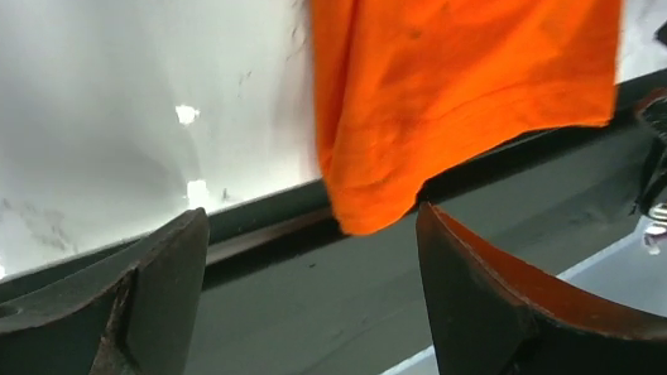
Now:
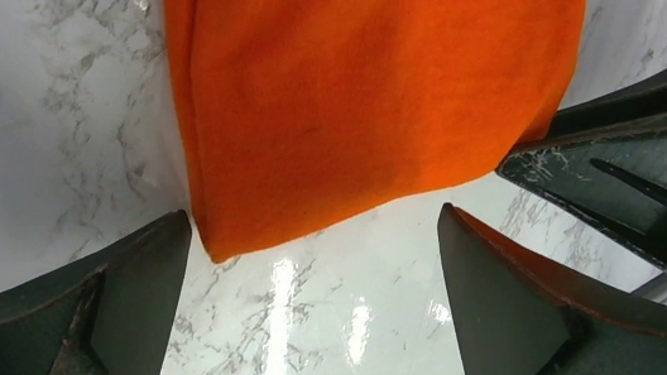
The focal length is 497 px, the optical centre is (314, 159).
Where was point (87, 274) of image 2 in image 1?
on the gripper
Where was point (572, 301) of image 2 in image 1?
on the gripper
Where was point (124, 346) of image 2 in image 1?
on the gripper
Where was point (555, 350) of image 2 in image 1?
on the gripper
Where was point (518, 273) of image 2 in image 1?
on the gripper
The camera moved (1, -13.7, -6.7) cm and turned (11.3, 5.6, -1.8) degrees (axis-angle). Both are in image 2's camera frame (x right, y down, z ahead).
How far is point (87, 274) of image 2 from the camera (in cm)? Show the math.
Same point in image 1: it moves with the camera, so can't triangulate
Depth by eye ≈ 9.3 cm
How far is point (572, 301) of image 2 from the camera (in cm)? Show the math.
Same point in image 1: it moves with the camera, so can't triangulate
Depth by eye ≈ 7.9 cm
